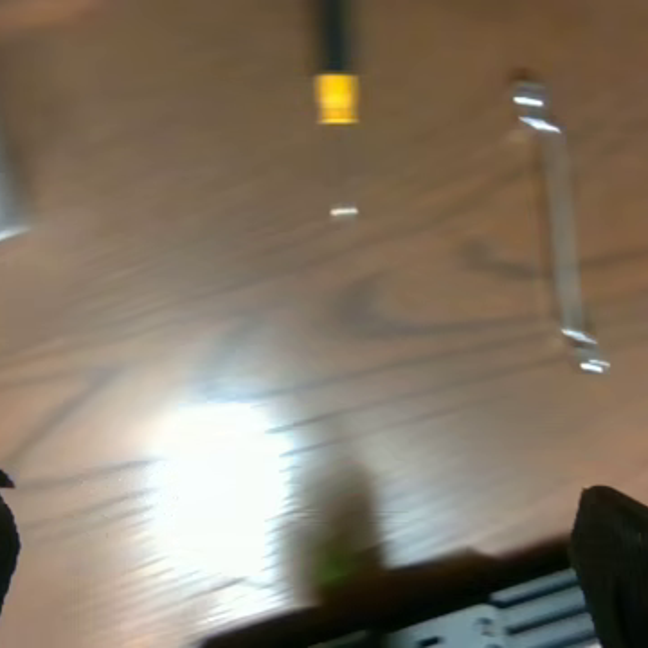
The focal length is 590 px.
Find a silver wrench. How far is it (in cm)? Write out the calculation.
Pixel: (531, 98)
Opposite edges: (531, 81), (591, 372)
Size in the image = sqrt((591 - 531)**2 + (372 - 81)**2) = 297 px
True size ~ 16.6 cm
Depth = focal length * true size / size in the image = 590 * 16.6 / 297 = 33.0 cm
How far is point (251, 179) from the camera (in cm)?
31.5
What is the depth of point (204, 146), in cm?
31.1
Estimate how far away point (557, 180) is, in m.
0.315
